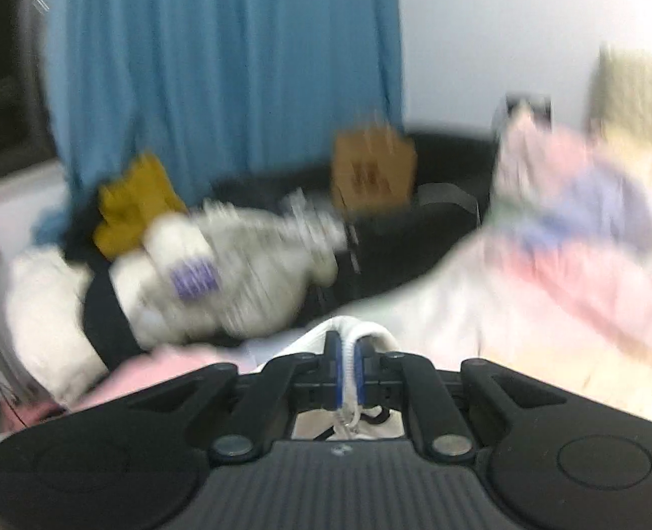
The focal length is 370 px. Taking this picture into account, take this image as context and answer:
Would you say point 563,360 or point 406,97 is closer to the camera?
point 563,360

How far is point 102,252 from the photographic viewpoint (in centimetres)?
85.7

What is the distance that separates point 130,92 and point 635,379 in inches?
58.18

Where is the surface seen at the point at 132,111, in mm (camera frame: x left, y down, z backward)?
(673, -521, -1091)

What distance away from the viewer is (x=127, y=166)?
1.136 meters

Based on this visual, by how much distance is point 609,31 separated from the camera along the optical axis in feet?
2.646

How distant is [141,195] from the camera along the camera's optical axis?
0.927 meters

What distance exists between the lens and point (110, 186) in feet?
3.255

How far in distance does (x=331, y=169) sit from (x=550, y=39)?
3.512 ft

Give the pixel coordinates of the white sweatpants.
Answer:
(363,330)

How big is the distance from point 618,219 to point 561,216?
12.8cm

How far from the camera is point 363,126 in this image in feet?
5.434

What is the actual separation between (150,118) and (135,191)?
40.4cm

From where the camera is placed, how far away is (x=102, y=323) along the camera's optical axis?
761 millimetres

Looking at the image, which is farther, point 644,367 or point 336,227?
point 336,227

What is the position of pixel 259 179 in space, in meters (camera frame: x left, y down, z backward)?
(0.234, -0.299, -1.277)

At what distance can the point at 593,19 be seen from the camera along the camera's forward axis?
2.744ft

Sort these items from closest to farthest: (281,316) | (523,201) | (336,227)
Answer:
(523,201), (281,316), (336,227)
